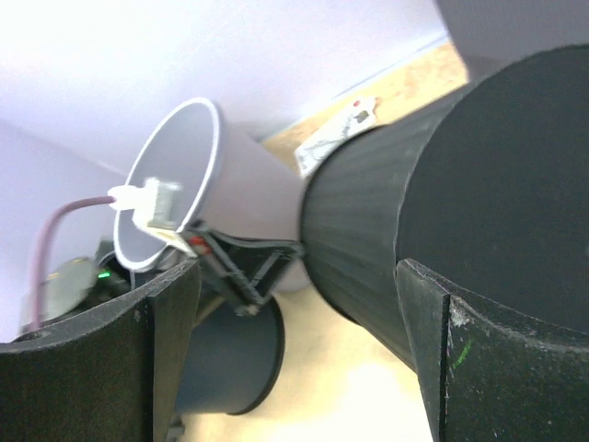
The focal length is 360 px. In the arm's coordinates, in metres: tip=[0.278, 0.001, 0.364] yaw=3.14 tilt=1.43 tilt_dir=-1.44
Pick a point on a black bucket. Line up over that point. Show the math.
Black bucket: pixel (471, 188)
Where the gripper would land: (523, 353)
Gap right in the picture ≈ 0.057 m (measured parallel to the ground, though from here the point appears left of the landing spot)
Gap up in the picture ≈ 0.046 m
Picture right, in the arm's axes = (cos(yaw), sin(yaw)) = (cos(3.14), sin(3.14)) = (-1.000, 0.002)
Picture up, in the arm's axes = (-sin(yaw), cos(yaw)) = (-0.002, -1.000)
Move = gap right * picture right + gap up * picture up = 0.057 * (-1.000, 0.002) + 0.046 * (-0.002, -1.000) = (-0.057, -0.046) m
New position = tip + move = (0.278, 0.001) + (-0.057, -0.046) = (0.221, -0.045) m
Distance to move = sqrt((-0.057)^2 + (-0.046)^2) = 0.073 m
Lined up to begin with (within 0.02 m)? 0.073 >= 0.02, so no
